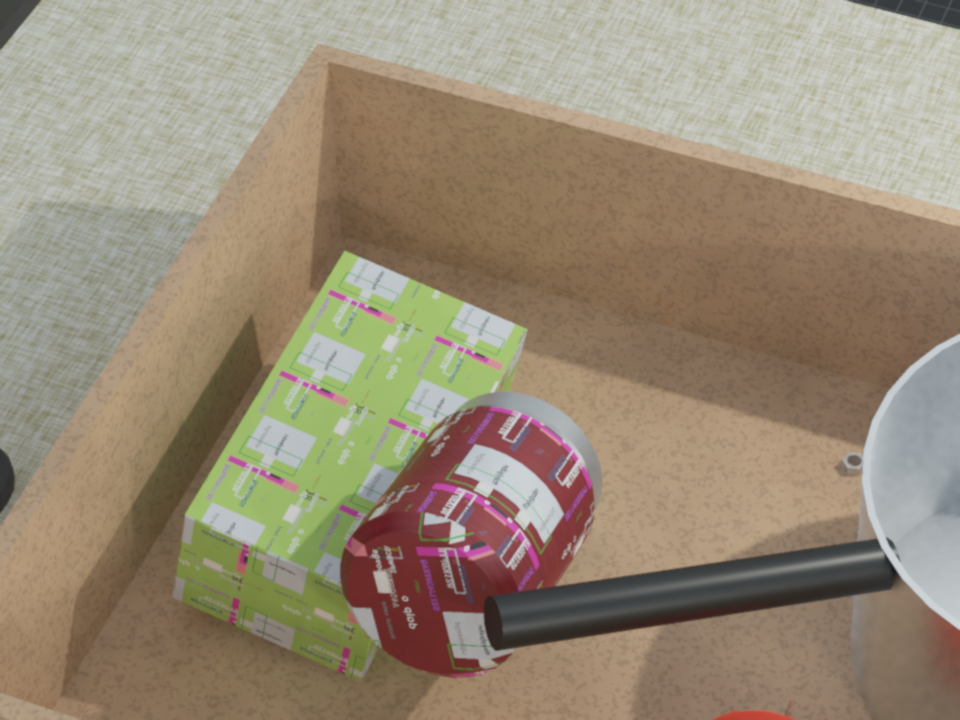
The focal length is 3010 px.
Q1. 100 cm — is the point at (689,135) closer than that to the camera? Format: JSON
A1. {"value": false}

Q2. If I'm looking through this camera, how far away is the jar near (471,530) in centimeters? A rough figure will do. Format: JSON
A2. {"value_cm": 119}

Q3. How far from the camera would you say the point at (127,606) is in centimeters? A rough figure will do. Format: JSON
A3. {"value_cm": 135}

